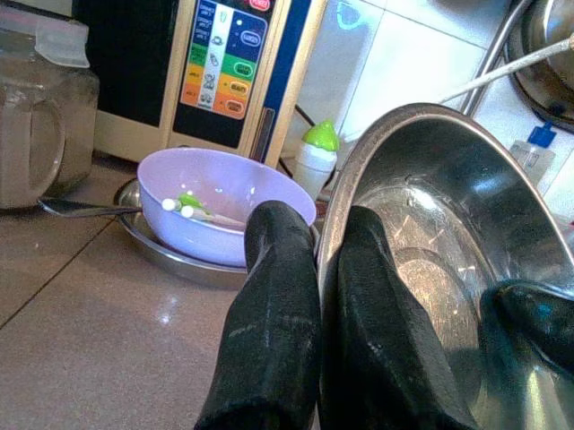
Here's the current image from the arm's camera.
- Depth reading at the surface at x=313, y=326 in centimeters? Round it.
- In this image, the depth of the surface at x=313, y=326 is roughly 6cm.
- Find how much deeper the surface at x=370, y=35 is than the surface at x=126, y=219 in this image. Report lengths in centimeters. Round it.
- The front-to-back separation from the surface at x=126, y=219 back to the surface at x=370, y=35 is 25cm.
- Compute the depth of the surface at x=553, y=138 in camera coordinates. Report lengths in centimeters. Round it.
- Seen from the camera, the surface at x=553, y=138 lies at a depth of 54cm.
